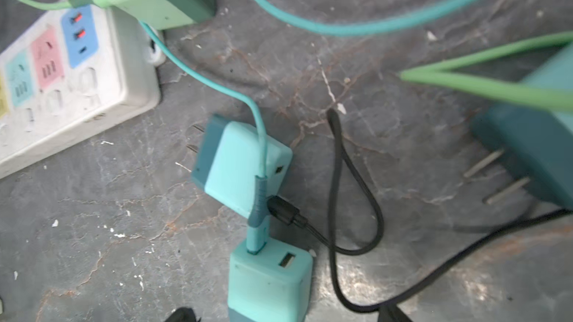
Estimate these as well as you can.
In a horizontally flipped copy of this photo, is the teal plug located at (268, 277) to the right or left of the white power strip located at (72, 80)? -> Left
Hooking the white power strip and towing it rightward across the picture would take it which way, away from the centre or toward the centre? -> Toward the centre
